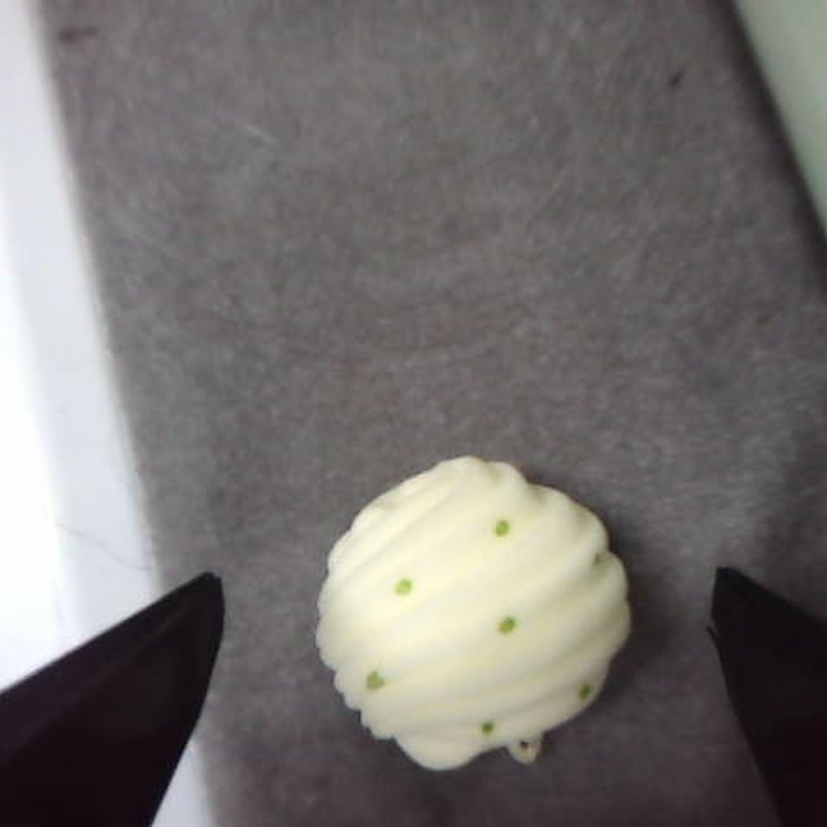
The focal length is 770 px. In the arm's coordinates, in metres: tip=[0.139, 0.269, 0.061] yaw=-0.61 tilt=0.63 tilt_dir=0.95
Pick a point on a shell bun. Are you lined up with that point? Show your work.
Shell bun: at (476, 633)
Going straight down, the gripper lands at: (473, 598)
Offset right in the image ~ 0.000 m
Offset up in the image ~ -0.005 m
Image right, in the arm's axes = (cos(yaw), sin(yaw)) = (cos(-0.61), sin(-0.61)) = (0.820, -0.573)
Image up, in the arm's axes = (-sin(yaw), cos(yaw)) = (0.573, 0.820)
Move = offset right * image right + offset up * image up = 0.000 * (0.820, -0.573) + (-0.005) * (0.573, 0.820) = (-0.003, -0.004) m
New position = tip + move = (0.139, 0.269) + (-0.003, -0.004) = (0.136, 0.265) m
Length of the move = sqrt((-0.003)**2 + (-0.004)**2) = 0.005 m
Lined up (within 0.02 m)? 0.005 < 0.02, so yes
